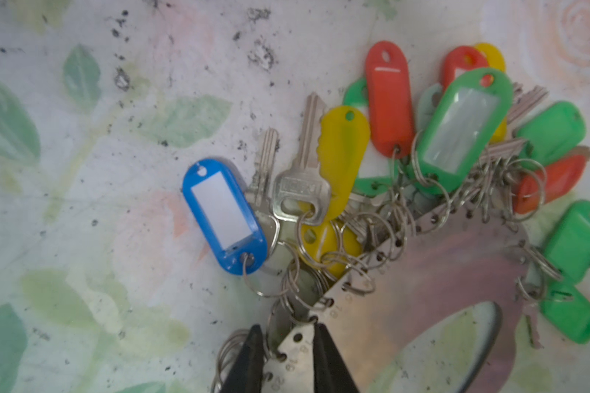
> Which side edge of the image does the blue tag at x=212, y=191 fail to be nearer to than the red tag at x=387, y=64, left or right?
right
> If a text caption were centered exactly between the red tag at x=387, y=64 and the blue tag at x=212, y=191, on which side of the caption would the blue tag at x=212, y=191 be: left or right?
left
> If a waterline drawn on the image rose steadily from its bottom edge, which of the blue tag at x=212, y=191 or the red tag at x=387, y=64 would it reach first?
the blue tag
